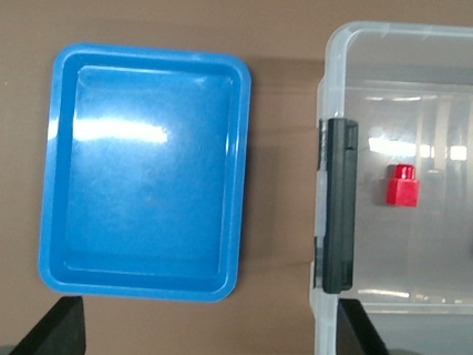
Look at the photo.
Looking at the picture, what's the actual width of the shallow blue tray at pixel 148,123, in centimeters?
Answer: 26.3cm
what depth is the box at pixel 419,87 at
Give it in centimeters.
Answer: 61.1cm
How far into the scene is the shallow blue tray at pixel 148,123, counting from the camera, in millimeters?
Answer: 597mm
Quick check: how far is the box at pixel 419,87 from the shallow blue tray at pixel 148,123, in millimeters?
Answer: 386mm
